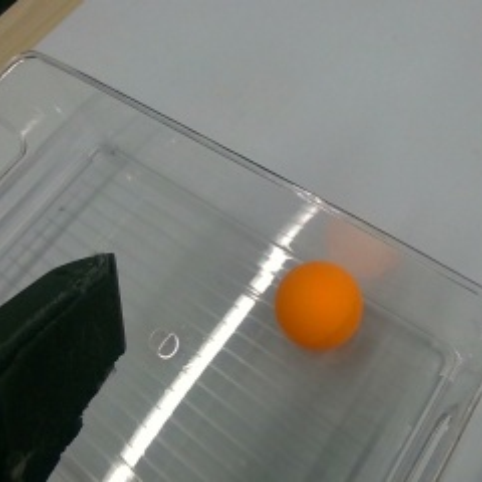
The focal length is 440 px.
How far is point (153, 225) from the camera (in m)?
0.27
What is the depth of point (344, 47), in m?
0.30
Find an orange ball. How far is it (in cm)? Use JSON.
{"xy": [318, 304], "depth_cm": 19.0}
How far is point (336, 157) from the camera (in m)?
0.27
